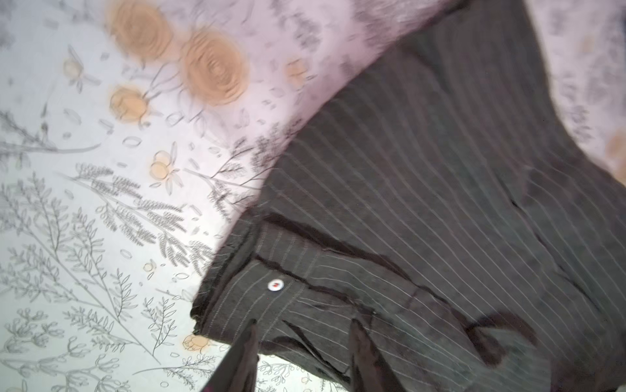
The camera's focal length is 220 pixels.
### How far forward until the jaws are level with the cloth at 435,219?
116 millimeters

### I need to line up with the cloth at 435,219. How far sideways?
Right by 127 millimeters

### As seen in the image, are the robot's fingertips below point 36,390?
No

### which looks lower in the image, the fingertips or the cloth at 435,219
The fingertips

